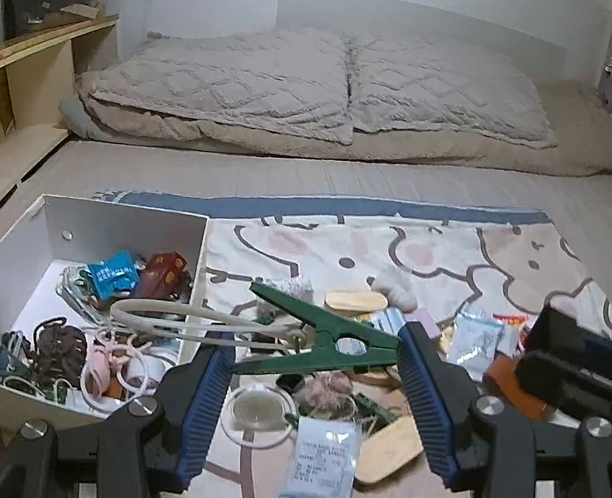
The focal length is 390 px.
**which of the spot at pixel (x=415, y=237) and the spot at pixel (x=7, y=261) does the camera see from farther away
a) the spot at pixel (x=7, y=261)
b) the spot at pixel (x=415, y=237)**
b) the spot at pixel (x=415, y=237)

**Given the spot at pixel (x=497, y=218) and the spot at pixel (x=63, y=398), return the one closer to the camera.
a) the spot at pixel (x=497, y=218)
b) the spot at pixel (x=63, y=398)**
b) the spot at pixel (x=63, y=398)

**what is distance of the spot at pixel (x=307, y=467) to the camera
a) 1087 mm
b) 328 mm
c) 597 mm
d) 1979 mm**
b) 328 mm

**distance camera the spot at pixel (x=226, y=413)
a) 387 mm
b) 570 mm
c) 263 mm
d) 841 mm**
a) 387 mm

**For this image, determine the depth of the spot at pixel (x=396, y=379).
a) 415 mm
b) 294 mm**
a) 415 mm

